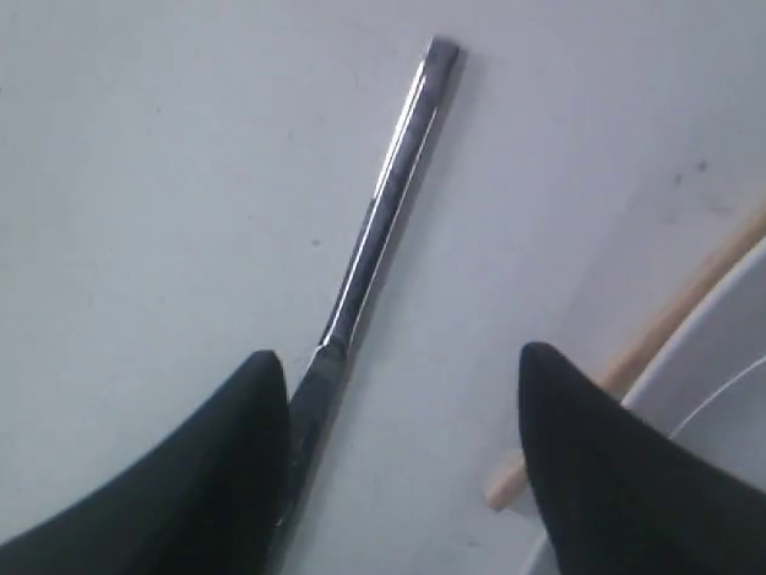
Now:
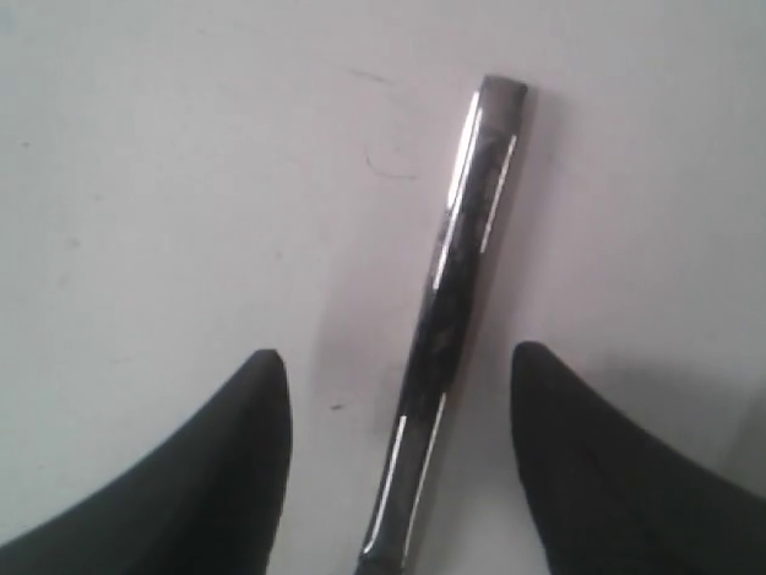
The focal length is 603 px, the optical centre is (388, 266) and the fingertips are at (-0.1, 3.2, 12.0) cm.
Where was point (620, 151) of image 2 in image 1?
[517, 106]
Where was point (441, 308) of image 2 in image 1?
[381, 210]
